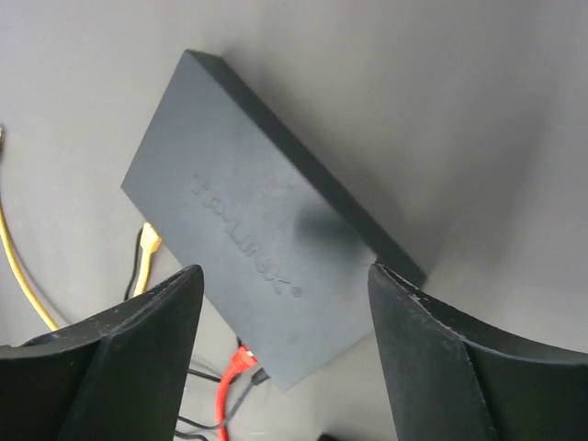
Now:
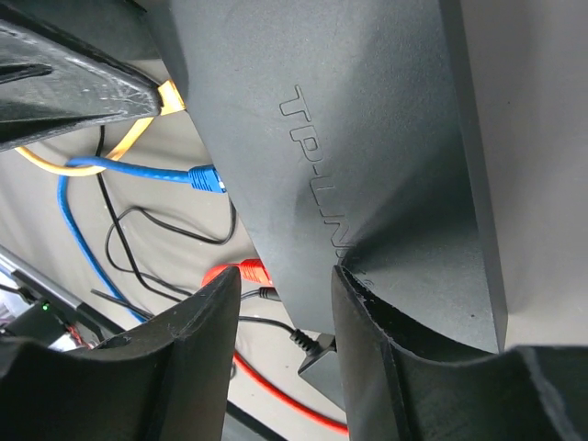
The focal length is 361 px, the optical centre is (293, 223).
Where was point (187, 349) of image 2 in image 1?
on the gripper
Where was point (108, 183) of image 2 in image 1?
hidden
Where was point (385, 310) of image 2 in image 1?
on the gripper
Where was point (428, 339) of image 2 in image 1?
on the gripper
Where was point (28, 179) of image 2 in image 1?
hidden
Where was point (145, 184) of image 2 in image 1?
hidden
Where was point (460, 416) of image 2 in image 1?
on the gripper
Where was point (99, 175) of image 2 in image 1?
hidden
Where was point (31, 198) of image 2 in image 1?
hidden
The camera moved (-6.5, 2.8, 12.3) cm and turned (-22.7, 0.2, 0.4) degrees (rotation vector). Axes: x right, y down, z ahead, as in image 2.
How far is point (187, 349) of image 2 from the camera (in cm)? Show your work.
Same point in image 1: it moves with the camera, so can't triangulate
Depth: about 7.1 cm
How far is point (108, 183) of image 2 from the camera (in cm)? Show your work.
Same point in image 1: hidden, so can't triangulate
Depth: about 26.1 cm
